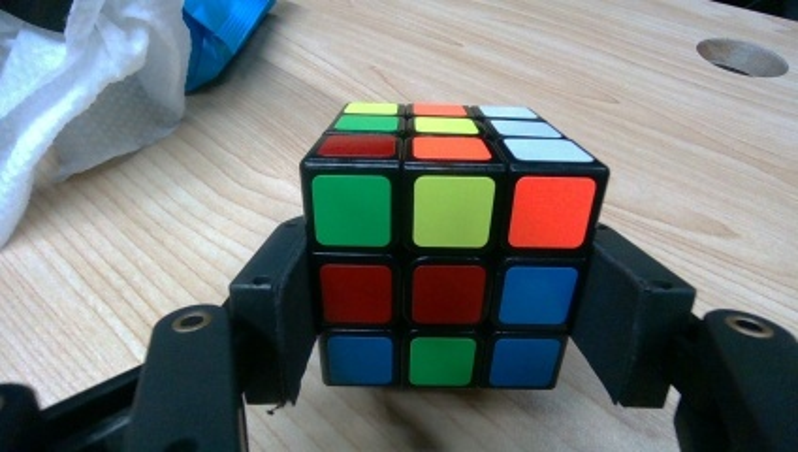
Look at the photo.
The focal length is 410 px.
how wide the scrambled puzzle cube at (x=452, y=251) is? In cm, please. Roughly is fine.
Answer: 6 centimeters
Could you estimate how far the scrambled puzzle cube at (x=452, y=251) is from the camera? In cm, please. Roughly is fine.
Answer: 8 centimeters
